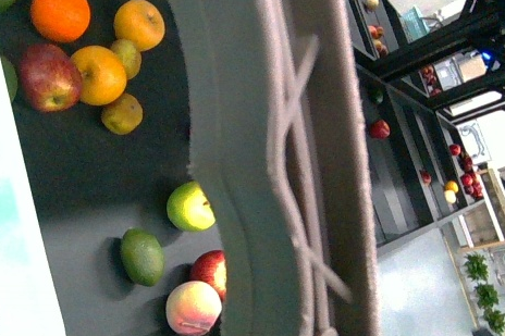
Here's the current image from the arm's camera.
**Question:** If the lemon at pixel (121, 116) were dragged vertically to the bottom of the photo, would the bottom-right quarter contain it?
A. no
B. yes
**Answer:** A

**Question:** If the image were cropped to keep only x < width / 2, would the lemon be cut out?
A. no
B. yes
**Answer:** A

